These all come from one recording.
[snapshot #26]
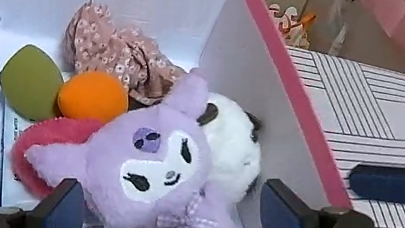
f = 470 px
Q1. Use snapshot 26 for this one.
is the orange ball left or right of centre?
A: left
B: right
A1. A

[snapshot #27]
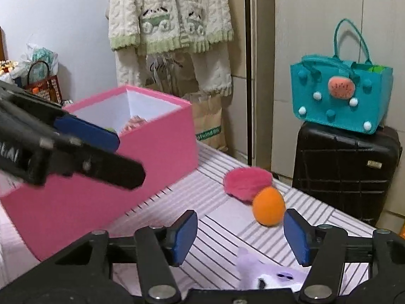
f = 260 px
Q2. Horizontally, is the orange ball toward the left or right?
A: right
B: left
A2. A

